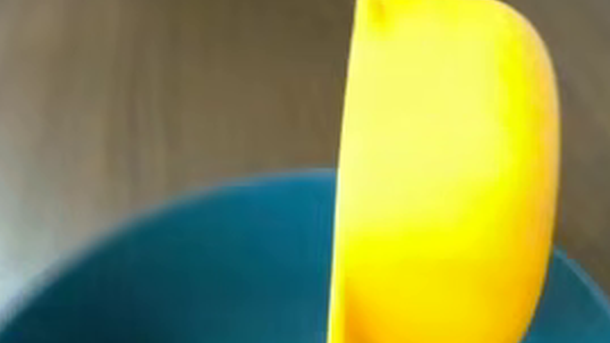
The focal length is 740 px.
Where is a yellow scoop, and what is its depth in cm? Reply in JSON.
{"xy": [452, 121], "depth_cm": 10.1}
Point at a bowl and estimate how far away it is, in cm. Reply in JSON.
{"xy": [184, 310], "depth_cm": 24.0}
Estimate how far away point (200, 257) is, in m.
0.235
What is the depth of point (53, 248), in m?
0.373
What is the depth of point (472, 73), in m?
0.104
